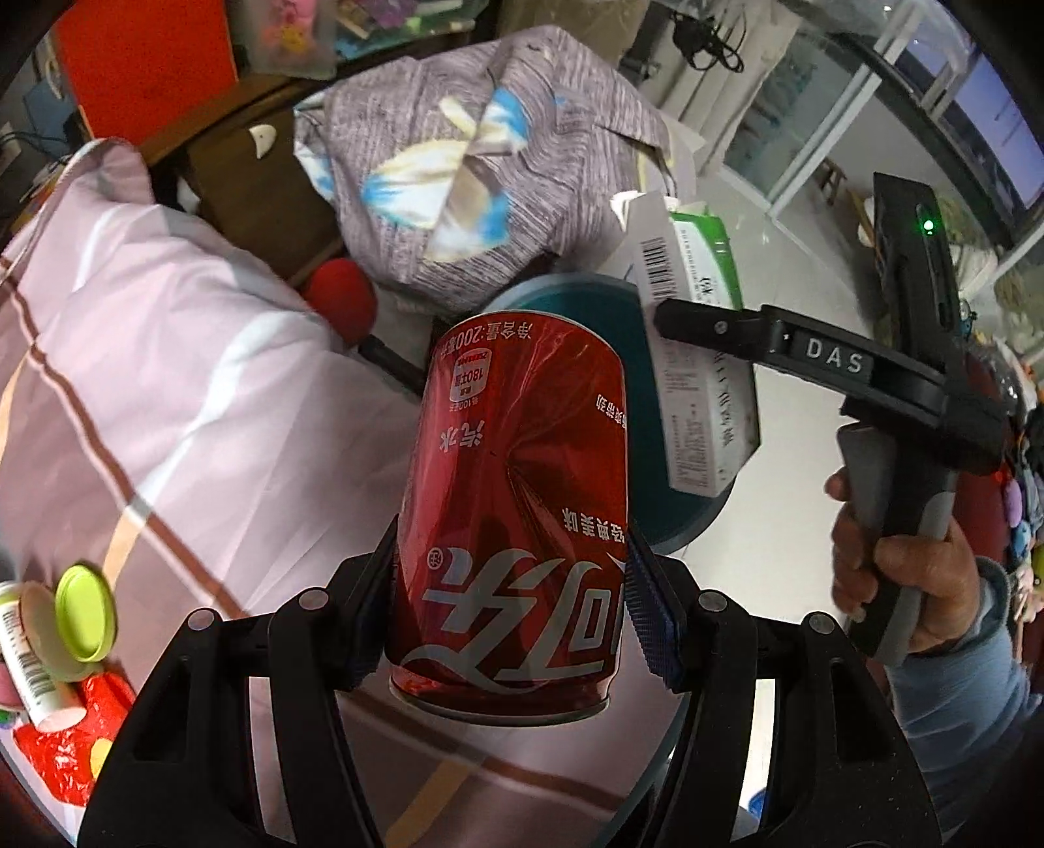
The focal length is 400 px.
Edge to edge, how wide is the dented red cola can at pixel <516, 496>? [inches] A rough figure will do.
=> 2 inches
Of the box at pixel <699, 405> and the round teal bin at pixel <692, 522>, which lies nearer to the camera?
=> The box
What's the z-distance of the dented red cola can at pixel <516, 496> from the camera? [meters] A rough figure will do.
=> 0.08 meters
